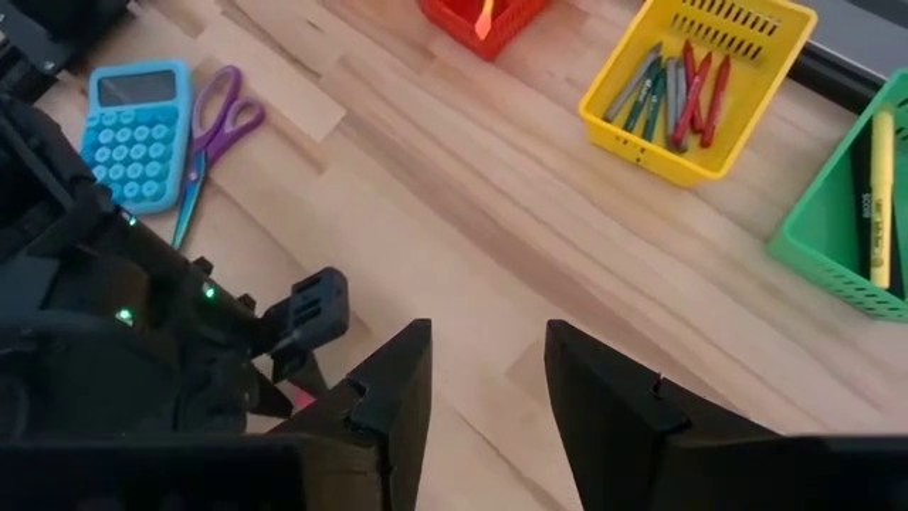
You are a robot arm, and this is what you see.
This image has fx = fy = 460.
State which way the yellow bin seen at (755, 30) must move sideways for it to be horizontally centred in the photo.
Left.
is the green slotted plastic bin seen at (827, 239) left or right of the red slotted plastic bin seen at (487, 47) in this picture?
Right.
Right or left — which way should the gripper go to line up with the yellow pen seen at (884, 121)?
Right.
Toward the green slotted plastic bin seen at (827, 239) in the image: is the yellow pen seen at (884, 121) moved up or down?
Down.
